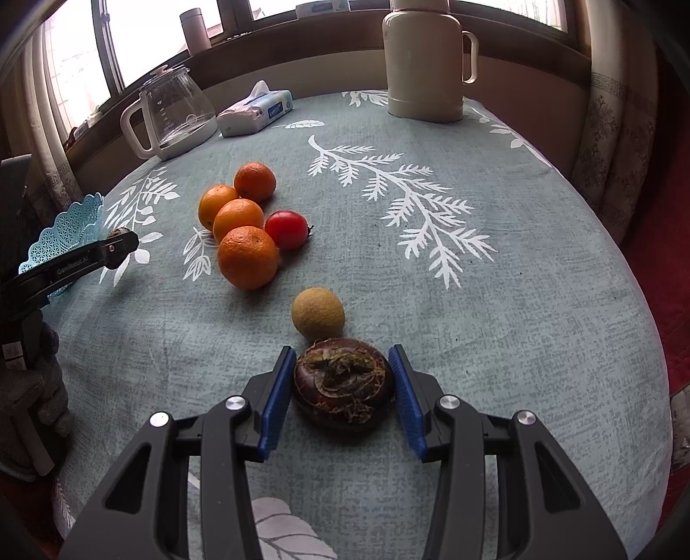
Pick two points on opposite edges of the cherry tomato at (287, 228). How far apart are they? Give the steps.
Real span ~ 2.9 cm
Endpoints: (275, 211), (301, 246)
Span in pixels = sqrt((301 - 275)**2 + (246 - 211)**2) = 44 px
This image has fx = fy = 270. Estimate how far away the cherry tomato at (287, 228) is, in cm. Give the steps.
Distance from the camera = focal length * real span / span in pixels = 270 * 2.9 / 44 = 17.8 cm
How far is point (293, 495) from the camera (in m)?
0.085
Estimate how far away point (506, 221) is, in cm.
17.1
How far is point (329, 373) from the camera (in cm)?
9.7
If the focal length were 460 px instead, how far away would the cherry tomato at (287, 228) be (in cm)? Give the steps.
Distance from the camera = focal length * real span / span in pixels = 460 * 2.9 / 44 = 30.3 cm
